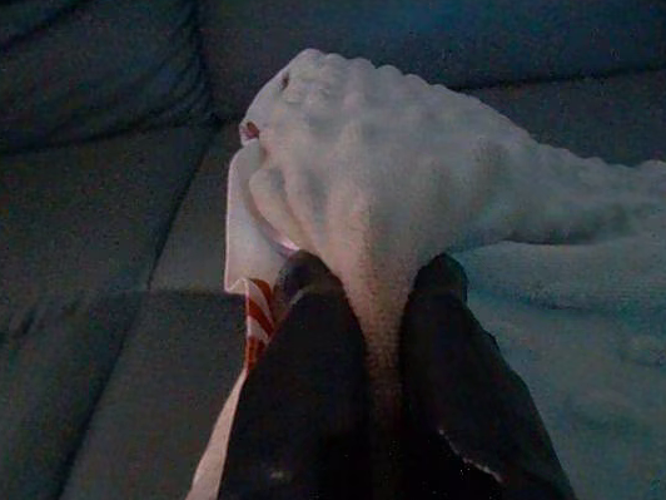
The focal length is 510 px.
[request] What distance separates the surface at (665, 26) from the camera, in centimetres? Format: JSON
[reply] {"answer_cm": 51.0}
[request] Can you see whether the surface at (36, 53) or the surface at (511, 256) is farther from the camera? Format: JSON
[reply] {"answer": "surface at (36, 53)"}
[request] Using depth, how far is the surface at (511, 256) from the surface at (189, 70), in centimetres? Format: JSON
[reply] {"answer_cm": 54.5}
[request] How far away does the surface at (328, 394) sit from the point where this was shot, in centimetres? Format: JSON
[reply] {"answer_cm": 6.0}
[request] How far off is the surface at (189, 70) from whoever took this picture, in centimetres? Format: JSON
[reply] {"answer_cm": 57.5}
